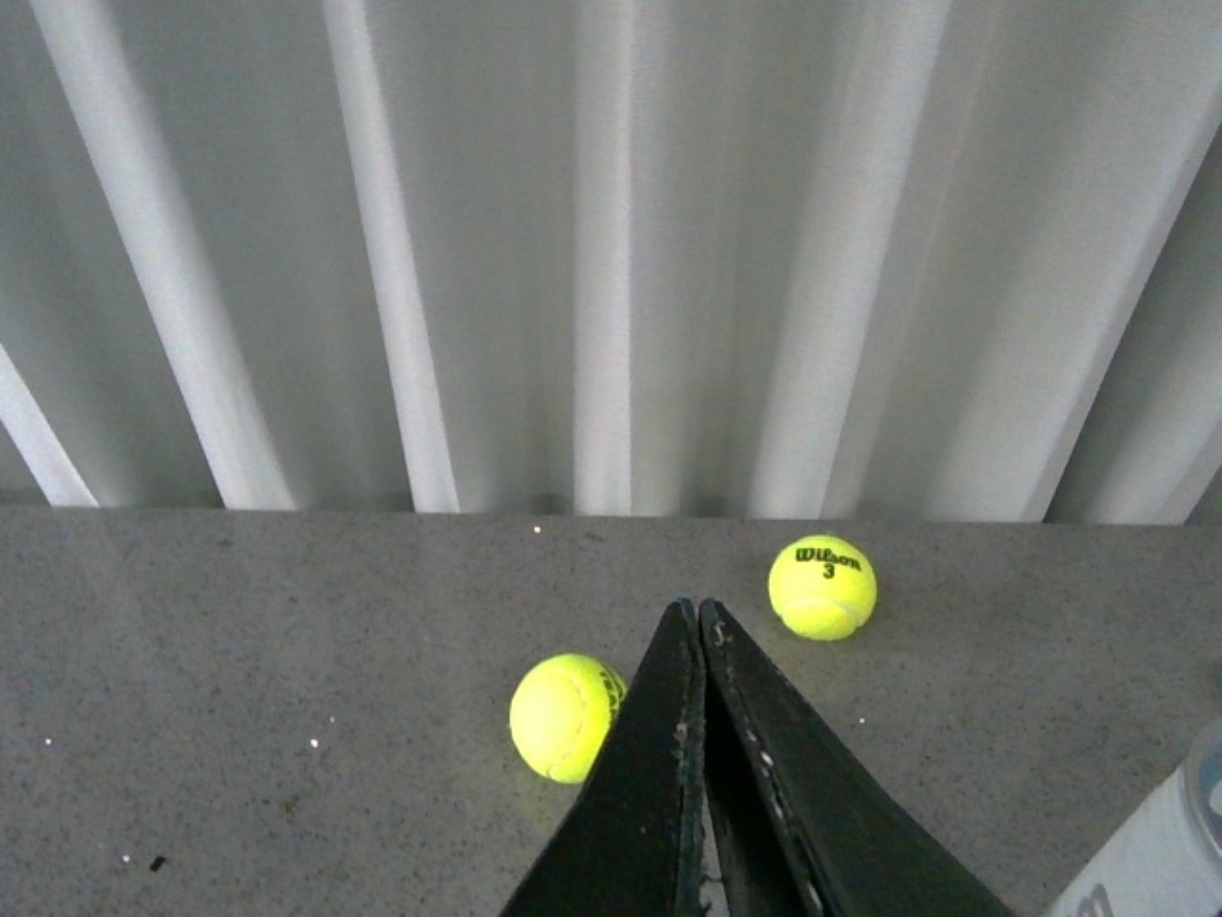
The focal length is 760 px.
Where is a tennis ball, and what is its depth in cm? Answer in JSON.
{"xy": [566, 702], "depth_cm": 39.1}
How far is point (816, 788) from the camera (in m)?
0.07
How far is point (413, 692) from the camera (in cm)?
46.4
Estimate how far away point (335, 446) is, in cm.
61.2
